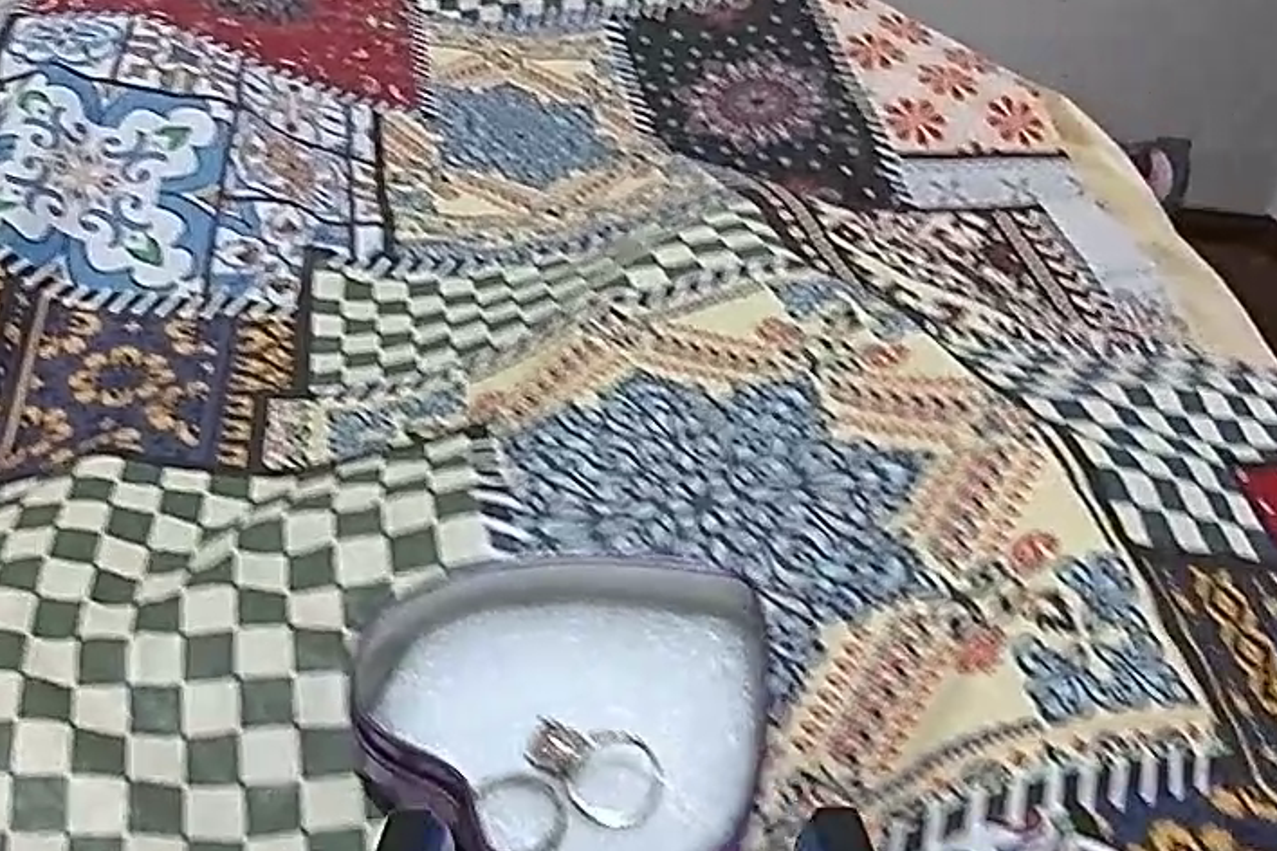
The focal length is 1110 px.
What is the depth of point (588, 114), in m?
0.654
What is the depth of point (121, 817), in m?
0.239
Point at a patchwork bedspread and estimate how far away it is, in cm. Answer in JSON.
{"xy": [51, 738], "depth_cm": 24.3}
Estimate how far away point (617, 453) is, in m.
0.331
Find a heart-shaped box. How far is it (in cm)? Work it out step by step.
Position in the image: (448, 639)
Opposite edges: (363, 769), (762, 769)
Size in the image = 762 - 363 = 399 px
Physical size ≈ 8.9 cm
Distance from the camera = focal length × physical size / size in the image = 1110 × 8.9 / 399 = 24.8 cm
